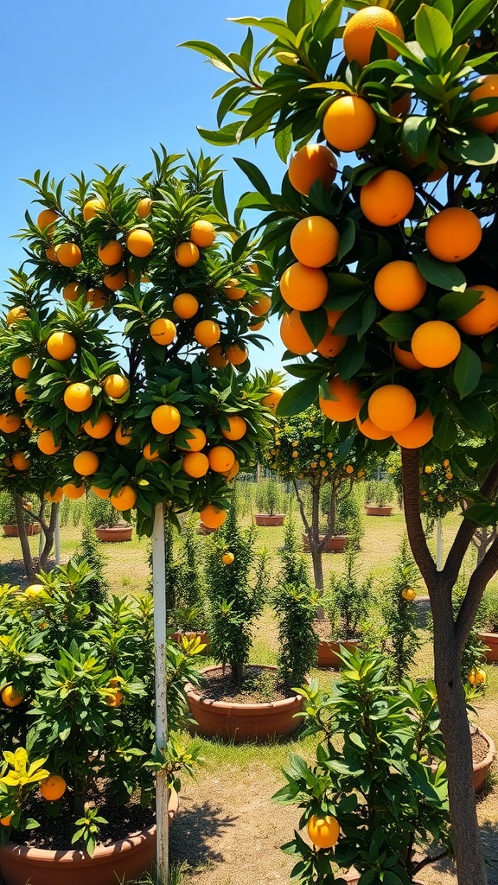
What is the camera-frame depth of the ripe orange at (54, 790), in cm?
238.7
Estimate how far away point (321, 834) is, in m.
1.634
